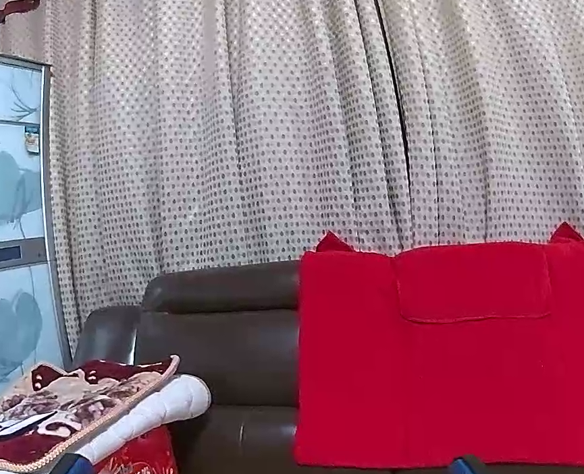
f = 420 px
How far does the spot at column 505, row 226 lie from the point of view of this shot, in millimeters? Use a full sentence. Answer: The estimated depth of the spot at column 505, row 226 from the camera is 1145 millimeters.
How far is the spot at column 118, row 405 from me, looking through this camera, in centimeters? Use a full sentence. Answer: From the viewpoint of this photo, the spot at column 118, row 405 is 61.5 centimeters away.
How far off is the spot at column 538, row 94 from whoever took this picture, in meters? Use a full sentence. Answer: The distance from the camera to the spot at column 538, row 94 is 1.092 meters.
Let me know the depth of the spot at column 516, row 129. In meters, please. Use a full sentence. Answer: The spot at column 516, row 129 appears at a camera distance of 1.137 meters.
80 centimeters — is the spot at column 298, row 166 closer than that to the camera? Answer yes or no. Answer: No.
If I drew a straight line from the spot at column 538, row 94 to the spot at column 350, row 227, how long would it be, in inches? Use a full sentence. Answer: In the real scene, the spot at column 538, row 94 and the spot at column 350, row 227 are separated by 30.1 inches, point to point.
